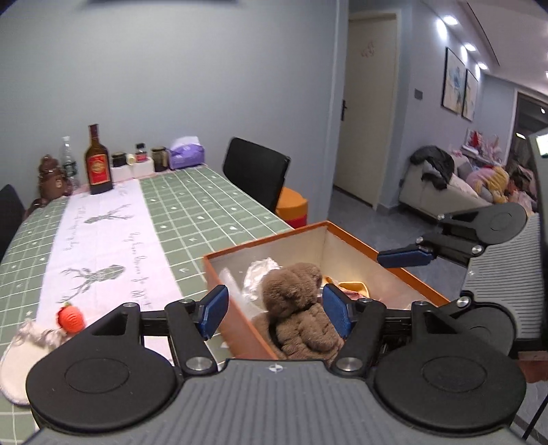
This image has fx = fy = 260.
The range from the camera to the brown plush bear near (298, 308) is 0.253 m.
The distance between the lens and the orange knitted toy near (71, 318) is 0.275 m.
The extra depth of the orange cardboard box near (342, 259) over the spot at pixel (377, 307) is 0.306 m.
